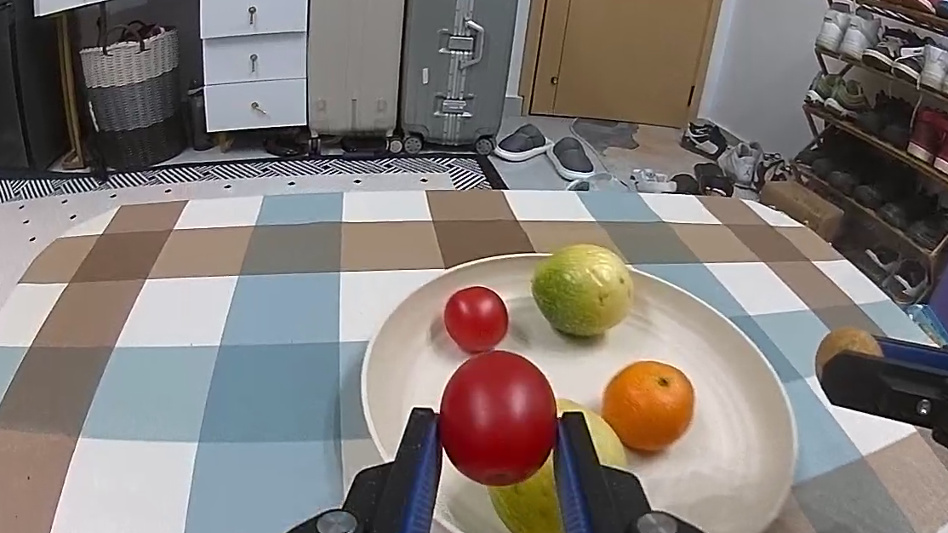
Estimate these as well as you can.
If the red tomato at (x=499, y=418) were turned to face the orange at (x=650, y=399), would it be facing to the left or right in the photo?
(a) left
(b) right
b
Suppose the cream plate at (x=726, y=476) and a cup placed at the exact middle of the image trade positions. Which way does the cream plate at (x=726, y=476) travel, left or right?
(a) right
(b) left
b
Suppose the image is rotated so its left edge becomes the top edge. Would the orange at (x=650, y=399) be above or below the red tomato at (x=499, y=418)?
(a) above
(b) below
b
At a constant speed, which of the red tomato at (x=499, y=418) or the orange at (x=650, y=399) would the camera reach later if heading straight for it?
(a) the orange
(b) the red tomato
a
